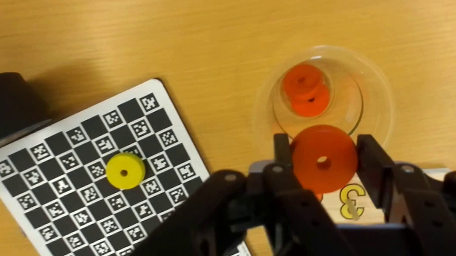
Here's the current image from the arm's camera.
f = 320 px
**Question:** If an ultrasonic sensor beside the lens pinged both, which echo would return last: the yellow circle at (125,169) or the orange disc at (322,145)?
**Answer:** The yellow circle.

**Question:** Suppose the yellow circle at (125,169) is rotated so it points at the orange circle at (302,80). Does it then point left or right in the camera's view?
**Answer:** Right.

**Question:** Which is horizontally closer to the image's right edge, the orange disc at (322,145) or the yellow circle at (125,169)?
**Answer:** The orange disc.

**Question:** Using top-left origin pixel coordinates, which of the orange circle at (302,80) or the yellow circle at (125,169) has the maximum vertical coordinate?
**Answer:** The yellow circle.

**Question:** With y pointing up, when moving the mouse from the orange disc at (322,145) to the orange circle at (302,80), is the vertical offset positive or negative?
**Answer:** Positive.

